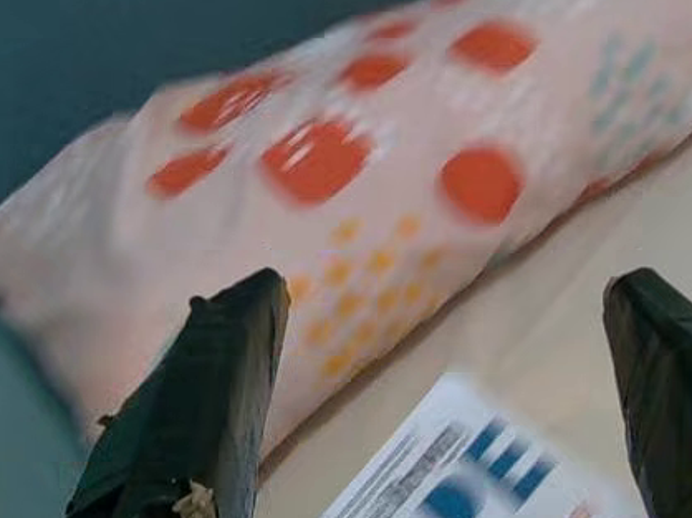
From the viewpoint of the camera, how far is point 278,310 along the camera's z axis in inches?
4.21

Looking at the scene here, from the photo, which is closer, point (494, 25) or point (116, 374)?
point (116, 374)

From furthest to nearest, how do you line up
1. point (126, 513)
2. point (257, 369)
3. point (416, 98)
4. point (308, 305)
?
point (416, 98) > point (308, 305) > point (257, 369) > point (126, 513)

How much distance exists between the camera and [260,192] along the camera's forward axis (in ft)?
1.343

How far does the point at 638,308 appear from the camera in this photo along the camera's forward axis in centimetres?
9.1

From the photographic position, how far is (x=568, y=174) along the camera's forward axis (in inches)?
17.74

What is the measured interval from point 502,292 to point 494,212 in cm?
6.7

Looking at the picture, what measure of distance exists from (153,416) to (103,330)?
340 millimetres

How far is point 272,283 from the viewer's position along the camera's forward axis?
0.101 meters

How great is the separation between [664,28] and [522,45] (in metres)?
0.123

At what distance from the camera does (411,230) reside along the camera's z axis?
399mm

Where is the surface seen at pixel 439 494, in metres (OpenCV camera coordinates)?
(0.046, 0.114, 0.331)

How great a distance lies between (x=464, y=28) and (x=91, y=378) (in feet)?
1.153

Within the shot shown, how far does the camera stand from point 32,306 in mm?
490

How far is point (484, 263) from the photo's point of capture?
436mm

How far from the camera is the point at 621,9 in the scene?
1.616 feet

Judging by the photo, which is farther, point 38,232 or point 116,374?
point 38,232

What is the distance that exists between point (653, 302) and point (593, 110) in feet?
1.329

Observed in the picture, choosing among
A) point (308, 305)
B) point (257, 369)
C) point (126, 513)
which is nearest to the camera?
point (126, 513)

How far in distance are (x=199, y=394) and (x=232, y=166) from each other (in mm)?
368

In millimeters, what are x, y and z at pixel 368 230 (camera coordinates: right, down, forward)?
(13, -17, 393)

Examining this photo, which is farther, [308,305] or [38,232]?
[38,232]

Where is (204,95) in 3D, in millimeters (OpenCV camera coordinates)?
(-111, -129, 524)
